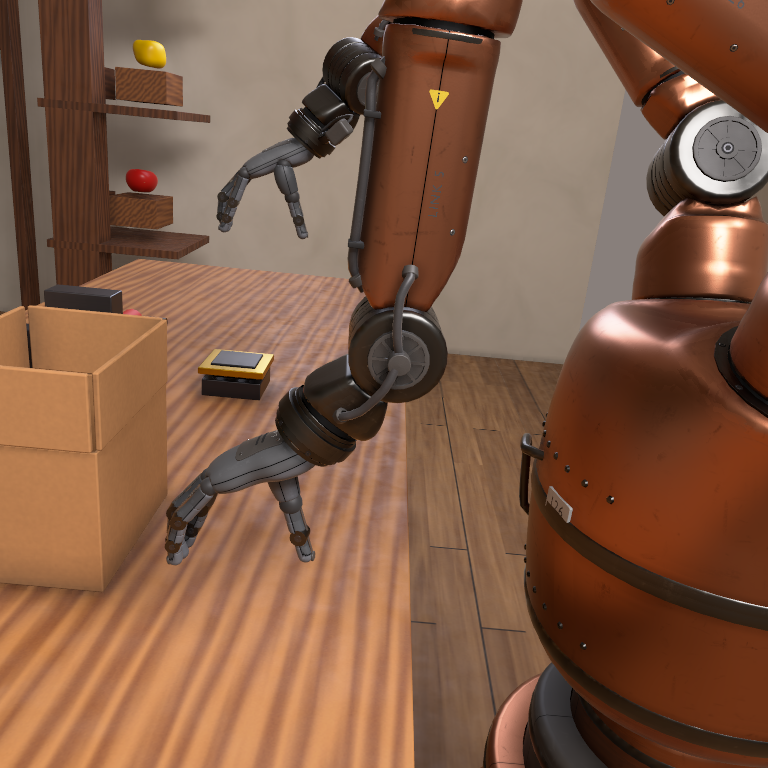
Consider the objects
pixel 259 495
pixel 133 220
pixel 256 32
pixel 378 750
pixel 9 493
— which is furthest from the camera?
pixel 256 32

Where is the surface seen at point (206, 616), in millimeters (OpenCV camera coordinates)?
(-168, 220, 658)

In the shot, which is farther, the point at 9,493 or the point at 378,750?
the point at 9,493

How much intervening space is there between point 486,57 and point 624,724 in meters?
0.590

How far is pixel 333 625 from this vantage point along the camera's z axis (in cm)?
66.3

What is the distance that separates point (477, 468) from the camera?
2747 millimetres

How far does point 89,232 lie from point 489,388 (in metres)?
2.066

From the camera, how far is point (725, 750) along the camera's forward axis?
607 mm

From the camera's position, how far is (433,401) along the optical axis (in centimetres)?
341.2

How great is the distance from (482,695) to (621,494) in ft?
3.932

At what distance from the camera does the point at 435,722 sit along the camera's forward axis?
1.523m

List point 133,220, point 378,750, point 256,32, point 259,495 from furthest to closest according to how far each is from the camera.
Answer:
1. point 256,32
2. point 133,220
3. point 259,495
4. point 378,750

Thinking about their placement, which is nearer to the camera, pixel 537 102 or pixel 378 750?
pixel 378 750

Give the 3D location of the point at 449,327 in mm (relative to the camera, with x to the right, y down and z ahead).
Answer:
(391, -337, 4161)

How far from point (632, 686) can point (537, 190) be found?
141.48 inches

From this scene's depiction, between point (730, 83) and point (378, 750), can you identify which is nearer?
point (730, 83)

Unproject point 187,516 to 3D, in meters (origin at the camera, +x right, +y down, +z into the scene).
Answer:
(-0.149, 0.100, 0.528)

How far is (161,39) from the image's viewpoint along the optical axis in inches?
144.70

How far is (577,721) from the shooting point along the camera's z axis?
805 mm

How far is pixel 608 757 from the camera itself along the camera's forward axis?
2.472ft

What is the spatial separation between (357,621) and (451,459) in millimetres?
2153

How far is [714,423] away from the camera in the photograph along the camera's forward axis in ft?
1.743

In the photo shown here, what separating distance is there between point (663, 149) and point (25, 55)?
3.982m
